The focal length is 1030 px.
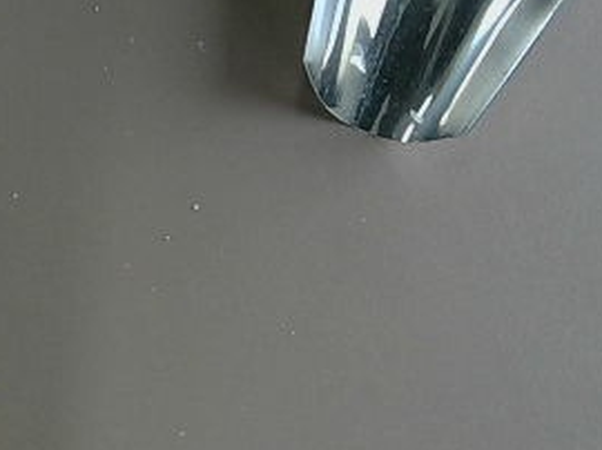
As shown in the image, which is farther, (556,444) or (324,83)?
(556,444)

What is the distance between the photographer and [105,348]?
40.4 centimetres

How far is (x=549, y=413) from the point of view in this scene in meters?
0.421

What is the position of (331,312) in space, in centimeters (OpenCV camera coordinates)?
(1.1, 3.4, 41.2)

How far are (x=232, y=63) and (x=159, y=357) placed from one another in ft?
0.390

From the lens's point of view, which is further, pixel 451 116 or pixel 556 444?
pixel 556 444

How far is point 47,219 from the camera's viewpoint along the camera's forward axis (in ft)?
1.312

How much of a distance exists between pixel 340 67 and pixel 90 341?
0.144 meters

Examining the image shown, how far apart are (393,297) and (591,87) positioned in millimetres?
116

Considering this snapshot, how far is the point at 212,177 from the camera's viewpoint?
406 millimetres

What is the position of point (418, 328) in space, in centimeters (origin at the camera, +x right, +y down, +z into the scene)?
(4.5, 4.0, 41.5)

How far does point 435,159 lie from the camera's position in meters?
0.414

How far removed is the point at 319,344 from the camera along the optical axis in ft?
1.351

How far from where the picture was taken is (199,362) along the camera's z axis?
0.408 metres

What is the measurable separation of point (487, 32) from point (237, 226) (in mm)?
122

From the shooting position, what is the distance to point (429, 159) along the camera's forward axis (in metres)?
0.414

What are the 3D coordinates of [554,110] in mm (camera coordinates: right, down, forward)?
(101, -46, 418)

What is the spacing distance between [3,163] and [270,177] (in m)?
0.105

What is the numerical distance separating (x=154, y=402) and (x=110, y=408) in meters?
0.017

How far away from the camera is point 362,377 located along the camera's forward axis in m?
0.414
